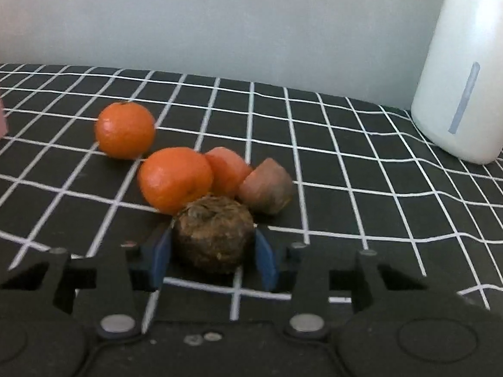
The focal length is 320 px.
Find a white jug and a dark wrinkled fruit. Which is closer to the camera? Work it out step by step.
White jug: pixel (479, 53), depth ~ 21.0 cm
Dark wrinkled fruit: pixel (212, 234), depth ~ 12.3 cm
Depths: 12.3 < 21.0
Answer: dark wrinkled fruit
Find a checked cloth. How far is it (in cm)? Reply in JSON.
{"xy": [349, 207], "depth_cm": 19.9}
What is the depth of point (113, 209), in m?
0.180
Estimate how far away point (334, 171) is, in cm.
23.0
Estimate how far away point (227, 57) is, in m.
0.368
